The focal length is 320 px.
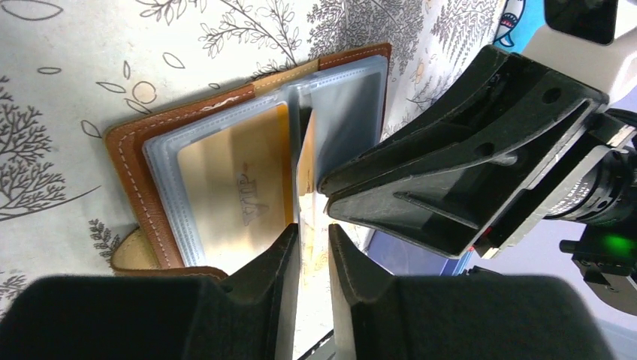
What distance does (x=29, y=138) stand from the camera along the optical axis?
85 mm

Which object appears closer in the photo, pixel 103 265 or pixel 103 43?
pixel 103 43

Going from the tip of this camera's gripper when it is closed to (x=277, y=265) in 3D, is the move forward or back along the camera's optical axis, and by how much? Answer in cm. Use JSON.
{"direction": "back", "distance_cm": 5.7}

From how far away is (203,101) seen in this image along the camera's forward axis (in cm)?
11.8

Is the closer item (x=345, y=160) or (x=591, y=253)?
(x=345, y=160)

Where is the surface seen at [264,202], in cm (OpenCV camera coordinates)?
(-2.7, 0.9, 15.6)

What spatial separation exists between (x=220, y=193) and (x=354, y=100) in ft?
0.291

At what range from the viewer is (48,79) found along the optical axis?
0.273 feet

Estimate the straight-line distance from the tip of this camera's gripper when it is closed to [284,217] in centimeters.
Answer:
3.0

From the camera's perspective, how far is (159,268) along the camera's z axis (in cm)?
13.1

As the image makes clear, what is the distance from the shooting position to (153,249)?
0.402 ft

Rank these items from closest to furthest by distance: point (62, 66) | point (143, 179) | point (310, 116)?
point (62, 66) < point (143, 179) < point (310, 116)

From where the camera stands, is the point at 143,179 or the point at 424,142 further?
the point at 424,142

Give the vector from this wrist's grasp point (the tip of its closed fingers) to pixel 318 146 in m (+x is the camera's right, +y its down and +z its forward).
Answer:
(0.002, -0.038, 0.021)

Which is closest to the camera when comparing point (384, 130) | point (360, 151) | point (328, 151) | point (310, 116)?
point (310, 116)

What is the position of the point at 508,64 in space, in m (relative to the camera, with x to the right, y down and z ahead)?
(0.095, -0.060, 0.161)

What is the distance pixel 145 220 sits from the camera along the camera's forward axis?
0.115 metres

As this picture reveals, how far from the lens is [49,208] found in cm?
9.6

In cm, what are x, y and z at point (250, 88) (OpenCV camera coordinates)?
(-2.8, -3.9, 13.1)

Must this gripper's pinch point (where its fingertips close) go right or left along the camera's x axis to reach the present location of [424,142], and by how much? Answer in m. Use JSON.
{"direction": "right", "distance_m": 0.058}

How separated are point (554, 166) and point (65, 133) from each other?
195 millimetres

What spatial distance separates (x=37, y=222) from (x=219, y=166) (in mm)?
58

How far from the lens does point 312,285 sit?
0.851ft

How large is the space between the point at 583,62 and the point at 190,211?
194mm

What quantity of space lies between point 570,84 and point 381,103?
0.093 metres

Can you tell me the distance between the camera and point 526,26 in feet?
1.164

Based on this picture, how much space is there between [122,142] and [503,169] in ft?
0.522
